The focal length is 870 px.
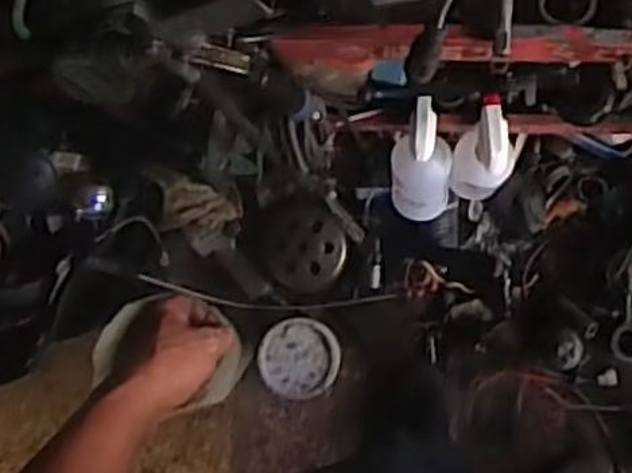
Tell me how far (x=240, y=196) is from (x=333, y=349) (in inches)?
10.83

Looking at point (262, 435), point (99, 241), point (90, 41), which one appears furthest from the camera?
point (262, 435)

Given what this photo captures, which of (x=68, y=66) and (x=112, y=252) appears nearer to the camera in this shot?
(x=68, y=66)

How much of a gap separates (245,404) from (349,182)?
1.309 feet

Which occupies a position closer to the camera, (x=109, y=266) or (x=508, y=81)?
(x=508, y=81)

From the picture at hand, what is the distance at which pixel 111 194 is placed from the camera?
1.24 meters

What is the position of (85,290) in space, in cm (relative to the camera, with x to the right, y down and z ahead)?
(-32.7, 7.6, 127.0)

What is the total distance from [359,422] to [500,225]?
0.37m

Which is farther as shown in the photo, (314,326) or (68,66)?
(314,326)

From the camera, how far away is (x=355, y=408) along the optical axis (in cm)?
136.6

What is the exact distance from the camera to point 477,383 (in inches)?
52.67

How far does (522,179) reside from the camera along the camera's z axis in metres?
1.29

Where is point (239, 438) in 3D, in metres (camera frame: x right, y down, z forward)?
(-0.120, 0.316, 1.396)

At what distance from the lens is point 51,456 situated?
54.0cm

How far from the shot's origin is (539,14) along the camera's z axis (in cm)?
68.5

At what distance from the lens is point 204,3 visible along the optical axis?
515 millimetres

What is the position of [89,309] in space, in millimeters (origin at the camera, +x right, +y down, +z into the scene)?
(-327, 105, 1292)

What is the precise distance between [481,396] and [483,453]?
0.279 ft

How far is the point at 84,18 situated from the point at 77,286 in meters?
0.76

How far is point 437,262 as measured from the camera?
1323 mm

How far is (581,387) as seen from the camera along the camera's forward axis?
1.30 m

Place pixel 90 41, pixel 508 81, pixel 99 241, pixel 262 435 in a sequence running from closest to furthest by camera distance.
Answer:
pixel 90 41
pixel 508 81
pixel 99 241
pixel 262 435

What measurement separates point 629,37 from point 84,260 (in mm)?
842
